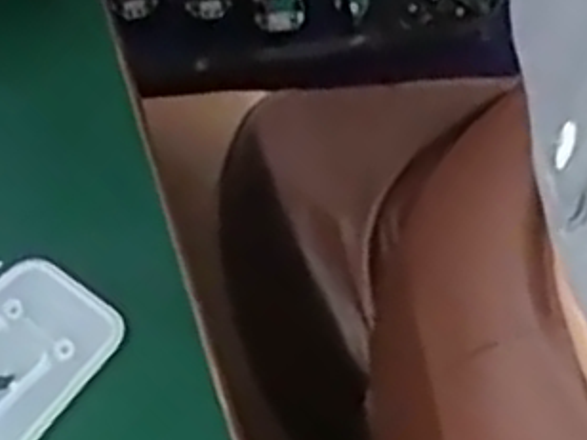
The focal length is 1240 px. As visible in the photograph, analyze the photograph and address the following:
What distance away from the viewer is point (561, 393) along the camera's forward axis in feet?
1.177

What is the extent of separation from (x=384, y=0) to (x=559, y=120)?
14.42 inches

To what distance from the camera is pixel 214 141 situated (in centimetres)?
54.1

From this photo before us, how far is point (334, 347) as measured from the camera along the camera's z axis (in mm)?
517

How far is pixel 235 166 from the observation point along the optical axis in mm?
530

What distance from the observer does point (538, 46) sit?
30.2 centimetres

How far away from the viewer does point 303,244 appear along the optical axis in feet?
1.671

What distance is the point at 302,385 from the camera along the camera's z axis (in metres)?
0.510

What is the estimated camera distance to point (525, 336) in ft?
1.206

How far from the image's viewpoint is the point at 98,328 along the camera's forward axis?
0.354 metres

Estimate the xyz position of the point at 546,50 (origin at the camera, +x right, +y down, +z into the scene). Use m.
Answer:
(0.061, -0.041, 0.298)

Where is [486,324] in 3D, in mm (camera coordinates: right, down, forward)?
(59, 32, 378)

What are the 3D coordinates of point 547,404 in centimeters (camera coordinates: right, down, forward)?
(7.3, 5.3, 36.1)
